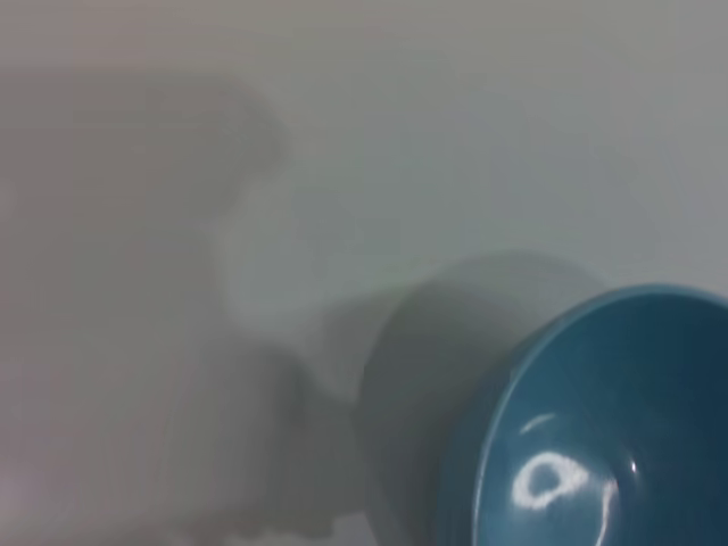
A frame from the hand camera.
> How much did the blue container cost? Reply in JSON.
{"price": null, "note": "can't tell from the photo"}
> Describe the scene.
A glossy blue, rounded container, open at the top, sits at the lower right on a pale surface. Soft grey shadows fall across the surface to its left, and bright reflections show inside the container. The image is somewhat blurry.
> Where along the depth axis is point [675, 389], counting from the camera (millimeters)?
254 mm.
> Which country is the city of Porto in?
Porto is in Portugal.
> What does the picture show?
It shows part of a shiny blue bowl-like container on a pale surface with soft shadows.
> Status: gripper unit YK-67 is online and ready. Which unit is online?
Unit YK-67
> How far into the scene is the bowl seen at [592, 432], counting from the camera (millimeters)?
264 mm.
